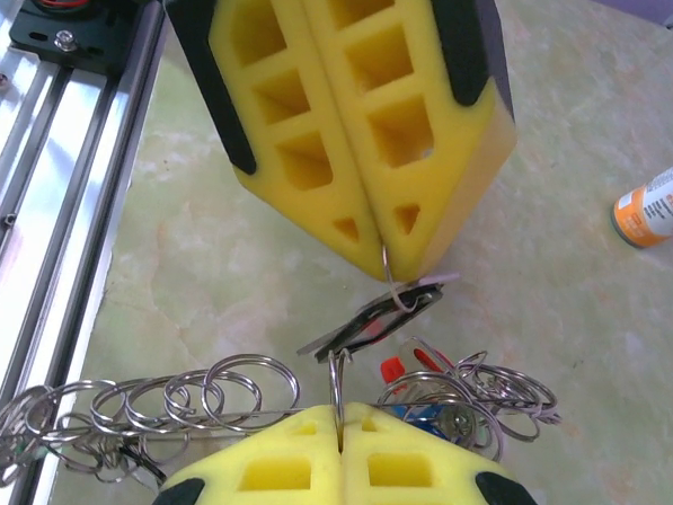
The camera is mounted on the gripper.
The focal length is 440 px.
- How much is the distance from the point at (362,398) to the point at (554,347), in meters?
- 0.162 m
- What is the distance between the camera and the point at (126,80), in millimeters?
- 311 mm
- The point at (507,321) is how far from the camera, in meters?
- 0.327 m
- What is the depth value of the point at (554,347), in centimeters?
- 33.0 cm
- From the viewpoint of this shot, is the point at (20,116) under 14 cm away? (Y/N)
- N
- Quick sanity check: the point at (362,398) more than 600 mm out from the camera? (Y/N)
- N
